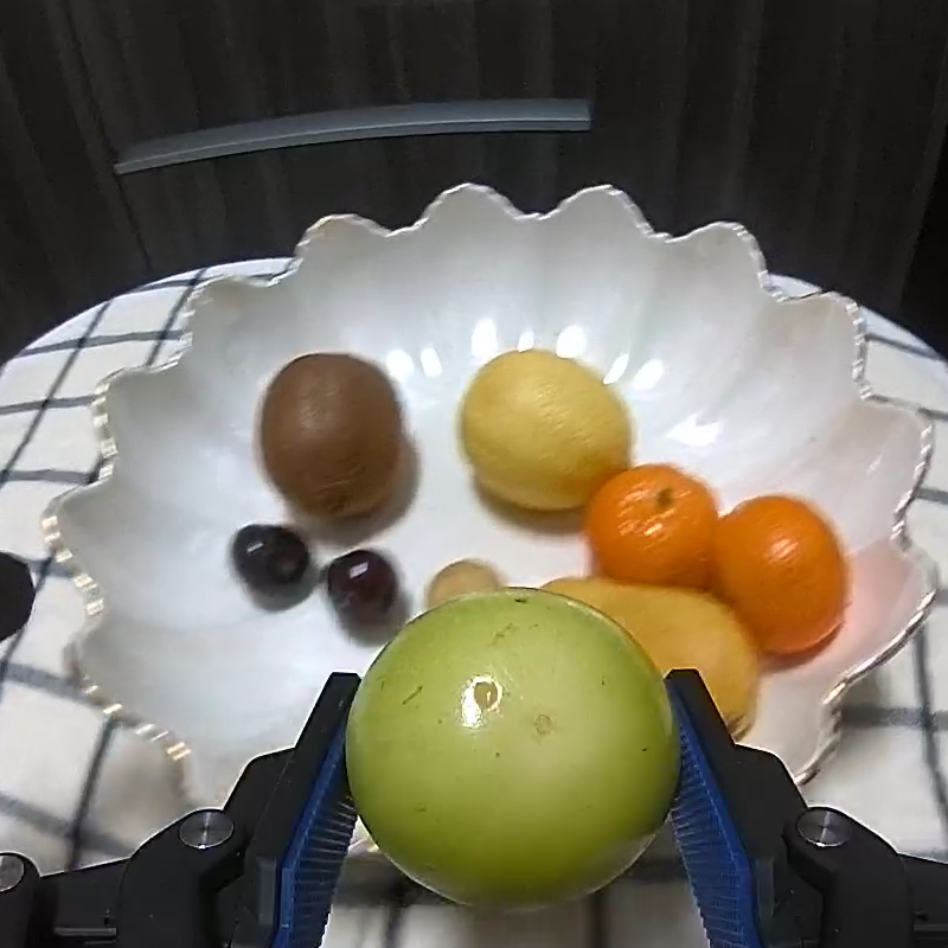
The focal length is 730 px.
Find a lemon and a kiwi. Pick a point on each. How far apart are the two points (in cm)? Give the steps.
Lemon: pixel (546, 426), depth ≈ 23.6 cm
Kiwi: pixel (331, 431), depth ≈ 24.4 cm
Offset across the image ≈ 7.3 cm
Depth offset = 24.4 − 23.6 = 0.8 cm
Straight-line distance = √(offset across the image² + depth offset²) = √(7.3² + 0.8²) = 7.3 cm
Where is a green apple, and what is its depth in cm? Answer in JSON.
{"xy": [511, 758], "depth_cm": 8.2}
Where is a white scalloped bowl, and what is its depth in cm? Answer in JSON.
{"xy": [213, 437], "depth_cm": 27.6}
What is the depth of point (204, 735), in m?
0.181
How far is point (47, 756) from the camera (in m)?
0.217
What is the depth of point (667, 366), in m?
0.301
